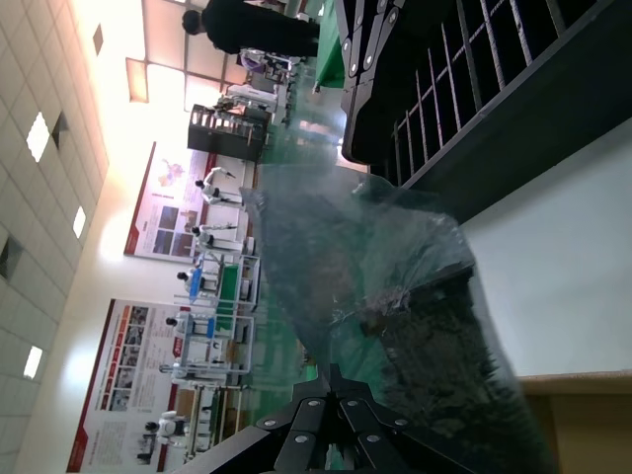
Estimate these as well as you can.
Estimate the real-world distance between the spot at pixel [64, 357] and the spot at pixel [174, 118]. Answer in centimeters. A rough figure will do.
491 cm

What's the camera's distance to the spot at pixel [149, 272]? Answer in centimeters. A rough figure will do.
703 cm

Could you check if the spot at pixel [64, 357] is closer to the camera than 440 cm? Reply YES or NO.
NO

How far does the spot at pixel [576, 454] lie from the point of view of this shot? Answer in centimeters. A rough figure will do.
30 cm

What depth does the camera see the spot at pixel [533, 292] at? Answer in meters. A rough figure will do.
0.37 m

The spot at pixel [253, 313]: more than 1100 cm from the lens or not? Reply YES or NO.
NO

